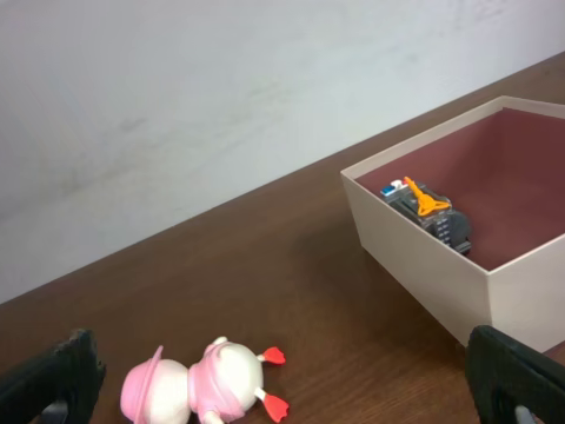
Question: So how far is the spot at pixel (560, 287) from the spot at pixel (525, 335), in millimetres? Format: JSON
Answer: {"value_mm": 37}

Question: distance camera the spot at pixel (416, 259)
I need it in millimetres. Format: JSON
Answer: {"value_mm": 286}

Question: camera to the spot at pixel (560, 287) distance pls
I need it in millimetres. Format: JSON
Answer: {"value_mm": 234}

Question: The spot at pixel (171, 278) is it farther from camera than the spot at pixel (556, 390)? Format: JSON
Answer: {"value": true}

